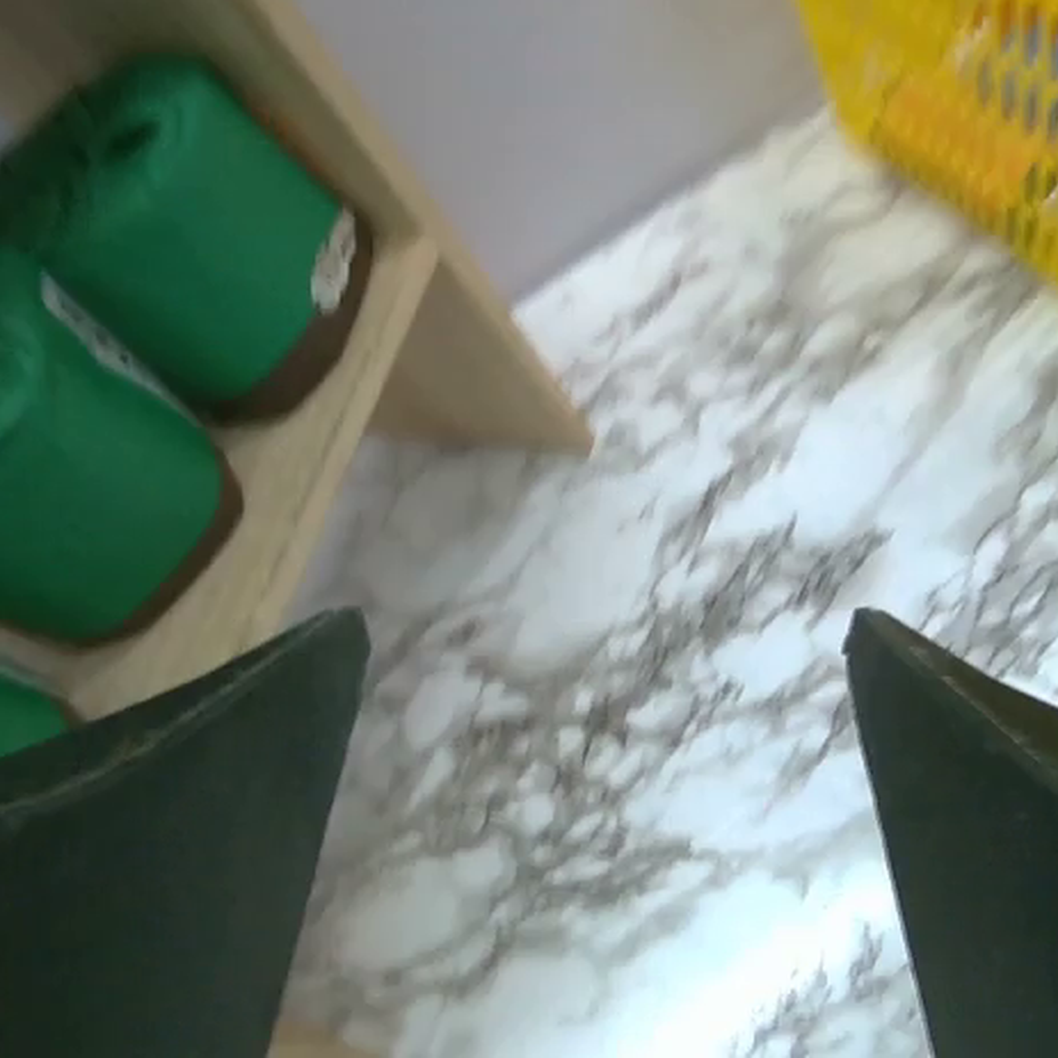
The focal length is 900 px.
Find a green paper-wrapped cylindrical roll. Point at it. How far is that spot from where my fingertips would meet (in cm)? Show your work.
Where the fingertips would meet: at (602, 633), depth ≈ 14.9 cm
Green paper-wrapped cylindrical roll: at (69, 499), depth ≈ 31.1 cm
Forward = object depth − fingertip depth = 31.1 − 14.9 = 16.2 cm
Right of the fingertips ≈ -19.4 cm
Down from the fingertips ≈ -2.6 cm
Total distance = √(forward² + right² + down²) = √(16.2² + (-19.4)² + (-2.6)²) = 25.4 cm
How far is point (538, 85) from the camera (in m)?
0.584
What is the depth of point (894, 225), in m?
0.611
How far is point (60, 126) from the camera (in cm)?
35.0
